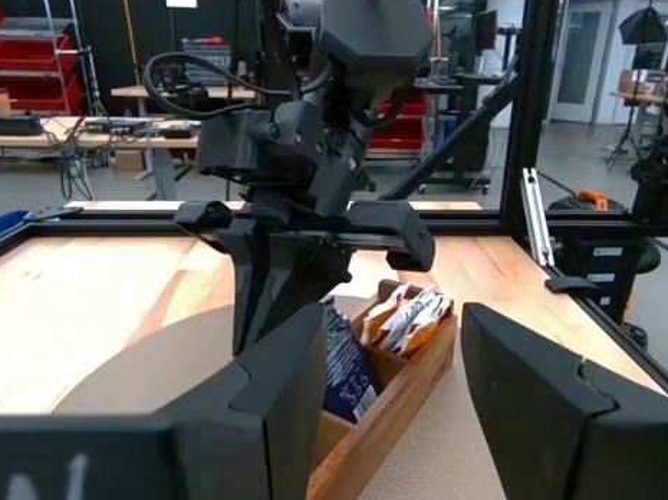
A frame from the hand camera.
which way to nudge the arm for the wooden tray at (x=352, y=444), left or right Confirmed: left.
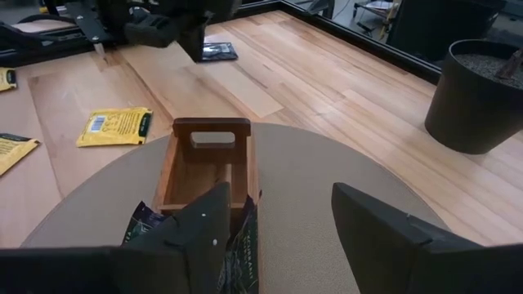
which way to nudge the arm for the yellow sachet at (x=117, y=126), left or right Confirmed: left.
